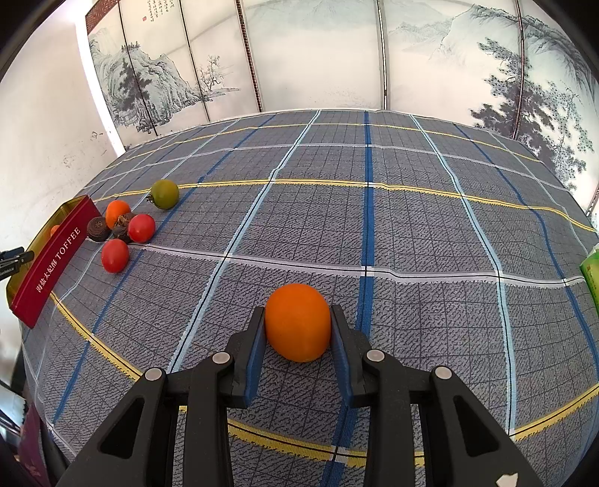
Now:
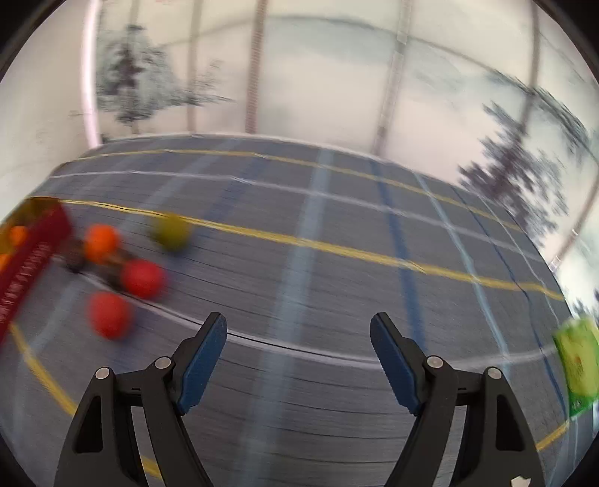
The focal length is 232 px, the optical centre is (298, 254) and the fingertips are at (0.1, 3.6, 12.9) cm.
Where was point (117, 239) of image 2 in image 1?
[126, 208]
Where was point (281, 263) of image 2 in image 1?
[249, 199]
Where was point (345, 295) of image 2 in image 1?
[298, 214]
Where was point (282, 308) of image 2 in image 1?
[241, 230]
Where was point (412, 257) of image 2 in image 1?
[381, 179]
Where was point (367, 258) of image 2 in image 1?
[331, 185]
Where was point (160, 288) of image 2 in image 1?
[153, 233]
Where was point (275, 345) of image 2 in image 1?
[228, 257]
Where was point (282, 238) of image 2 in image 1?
[255, 182]
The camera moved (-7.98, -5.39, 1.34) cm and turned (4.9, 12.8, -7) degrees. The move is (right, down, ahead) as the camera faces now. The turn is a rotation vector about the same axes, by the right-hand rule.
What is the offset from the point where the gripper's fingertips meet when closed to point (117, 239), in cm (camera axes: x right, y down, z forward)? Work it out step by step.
Match in image 1: (126, 208)
Lens distortion: too large to triangulate
Depth by eye ≈ 16.4 cm
Right of the camera ≈ -16.5 cm
Down from the camera ≈ -1.4 cm
Offset = (right, down, depth) - fingertips = (-16.5, -1.4, 16.4) - (0.1, 3.6, 12.9) = (-16.6, -5.0, 3.5) cm
Between the fingers? no
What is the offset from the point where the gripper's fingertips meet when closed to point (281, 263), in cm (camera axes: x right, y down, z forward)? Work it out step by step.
Match in image 1: (249, 199)
Lens distortion: small
Corrected for the turn = (249, 199) rotated by (-4.9, -12.8, 7) degrees = (199, 207)
Shift in x = 199 - 281 = -82 px
Pixels from centre = 199 - 298 = -99 px
Depth = (focal length * move right - pixels from centre * move ahead) / shift = (232 * (-7.98) - (-99) * 1.34) / (-82) = (-1851.36 - (-132.66)) / (-82) = -1718.7 / (-82) = 21.0 cm
Right of the camera = (x - centre x) * depth / focal length = (281 - 298) * 21.0 / 232 = -1.5 cm
Down from the camera = (y - centre y) * depth / focal length = (263 - 254) * 21.0 / 232 = 0.8 cm
Offset = (right, down, depth) - fingertips = (-1.5, 0.8, 21.0) - (0.1, 3.6, 12.9) = (-1.6, -2.8, 8.1) cm
Between the fingers? no
